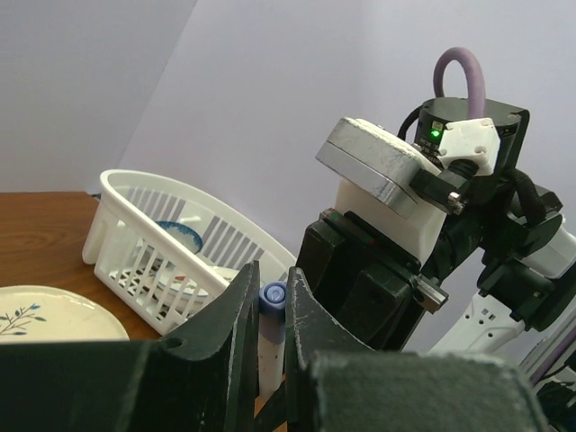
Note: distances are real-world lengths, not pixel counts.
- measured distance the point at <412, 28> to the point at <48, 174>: 82 cm
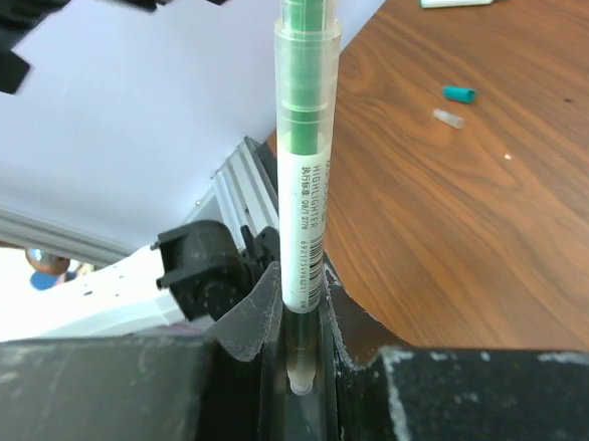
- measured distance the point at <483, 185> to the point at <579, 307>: 12 cm
